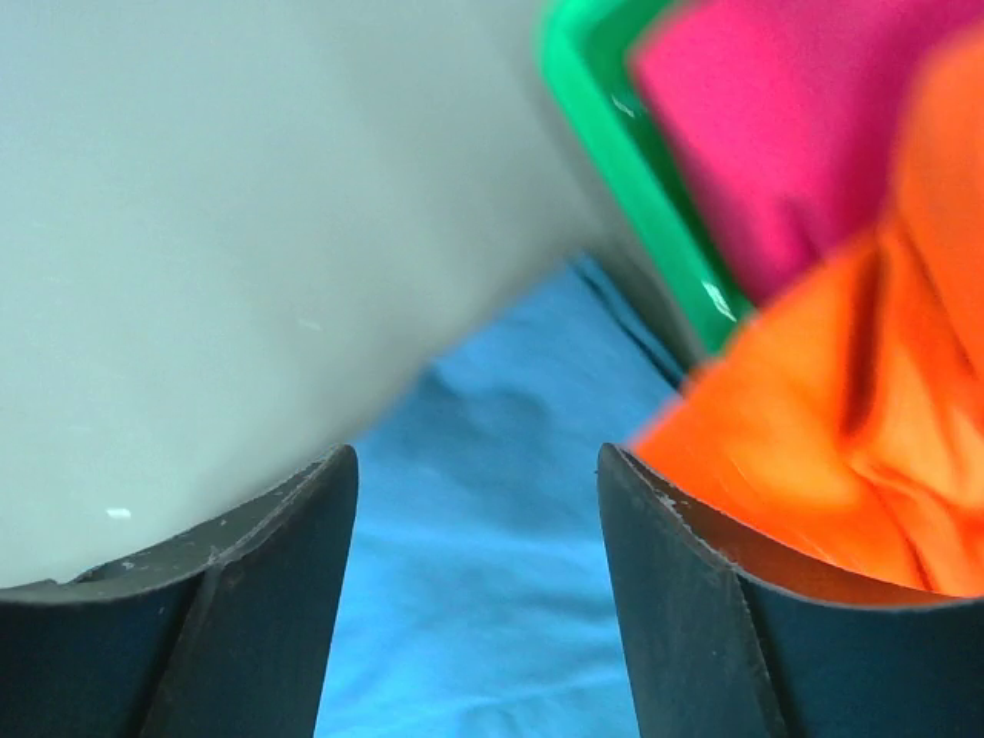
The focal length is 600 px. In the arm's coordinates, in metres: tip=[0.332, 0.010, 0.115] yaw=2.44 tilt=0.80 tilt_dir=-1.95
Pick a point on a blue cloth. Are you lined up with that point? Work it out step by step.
Blue cloth: at (477, 631)
Going straight down, the gripper lands at: (559, 395)
Error right in the image ≈ -0.035 m
Error up in the image ≈ -0.110 m
Image right, in the arm's axes = (cos(yaw), sin(yaw)) = (cos(2.44), sin(2.44)) = (-0.764, 0.645)
Image up, in the arm's axes = (-sin(yaw), cos(yaw)) = (-0.645, -0.764)
Move = error right · image right + error up · image up = -0.035 · (-0.764, 0.645) + (-0.110) · (-0.645, -0.764) = (0.098, 0.061) m
New position = tip + move = (0.332, 0.010) + (0.098, 0.061) = (0.430, 0.071) m
Length of the move = √(0.098² + 0.061²) = 0.115 m
Lined up (within 0.02 m)? 0.115 ≥ 0.02, so no
